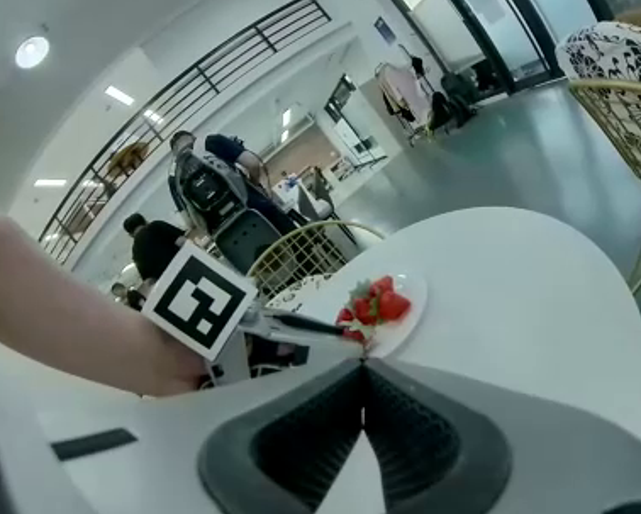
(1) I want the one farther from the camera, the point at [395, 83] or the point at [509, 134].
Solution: the point at [395, 83]
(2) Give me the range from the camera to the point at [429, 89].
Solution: ~2.84 meters
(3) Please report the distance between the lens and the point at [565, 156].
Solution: ~1.14 meters
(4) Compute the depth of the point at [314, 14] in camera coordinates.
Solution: ~3.46 meters
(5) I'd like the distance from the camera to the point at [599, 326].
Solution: ~0.10 meters
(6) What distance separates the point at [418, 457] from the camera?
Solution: ~0.07 meters
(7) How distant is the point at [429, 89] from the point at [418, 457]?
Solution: ~3.89 meters
